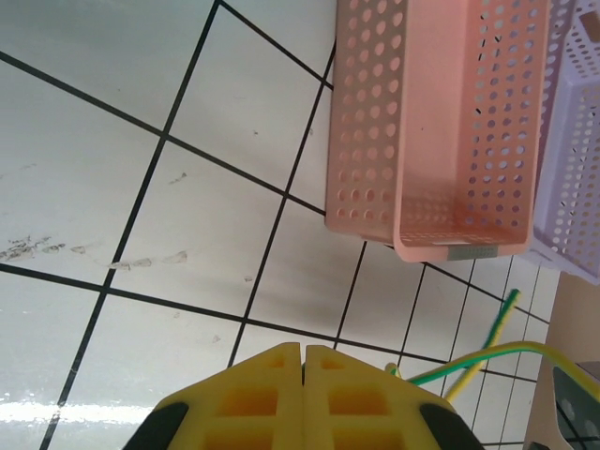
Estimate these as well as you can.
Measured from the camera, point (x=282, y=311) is 11.6 in away.
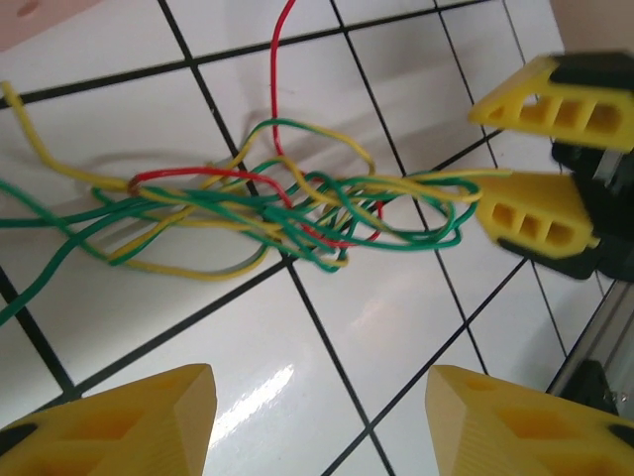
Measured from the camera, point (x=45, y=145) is 5.5 in away.
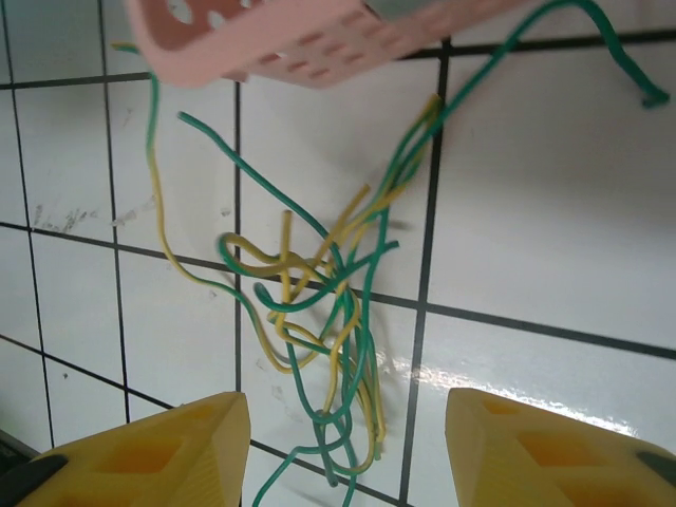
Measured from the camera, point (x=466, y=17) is 5.2 in away.
